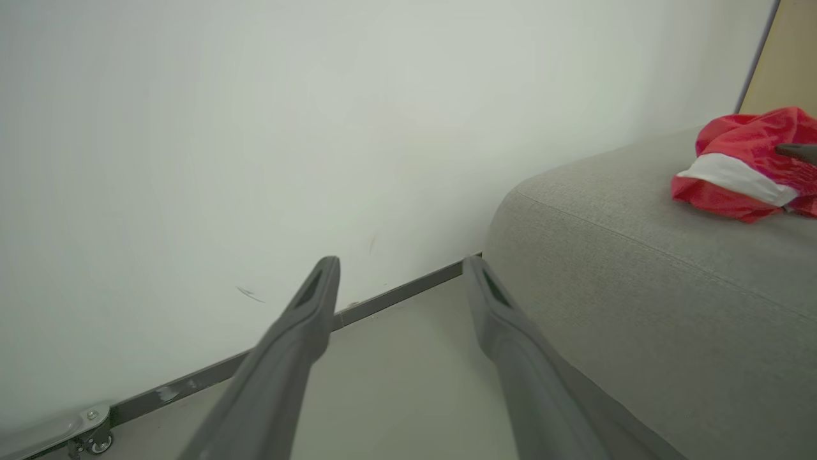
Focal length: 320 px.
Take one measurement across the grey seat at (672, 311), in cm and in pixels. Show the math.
True size ≈ 27.8 cm
Edge pixels: (608, 394), (743, 223)
Apparent size = √((743 - 608)² + (394 - 223)²) = 218 px
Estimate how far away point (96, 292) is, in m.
0.473
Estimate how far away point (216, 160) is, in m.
0.491
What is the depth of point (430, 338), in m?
0.692
